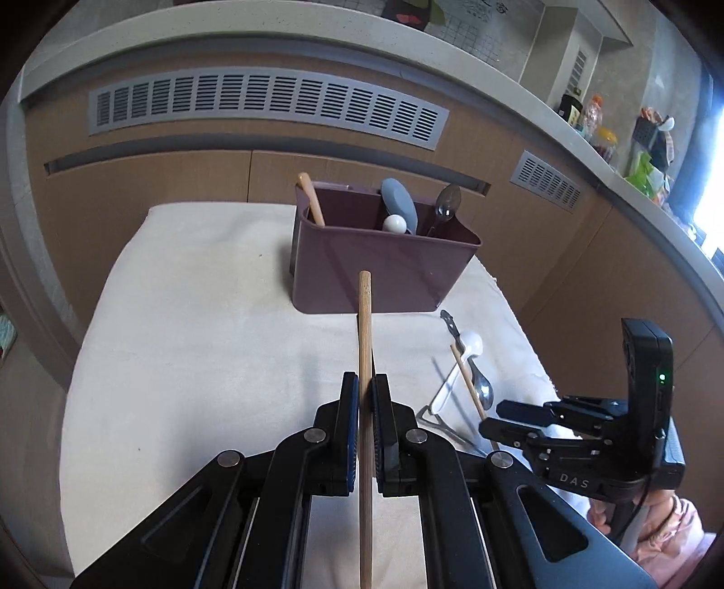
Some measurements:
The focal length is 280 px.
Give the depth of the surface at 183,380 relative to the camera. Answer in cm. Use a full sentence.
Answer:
The z-distance from the camera to the surface at 183,380 is 19.1 cm.
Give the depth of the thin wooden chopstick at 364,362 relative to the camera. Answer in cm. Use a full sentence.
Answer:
The z-distance from the camera to the thin wooden chopstick at 364,362 is 12.6 cm.
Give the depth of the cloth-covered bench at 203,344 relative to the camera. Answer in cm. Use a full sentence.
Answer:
The z-distance from the camera to the cloth-covered bench at 203,344 is 22.0 cm.
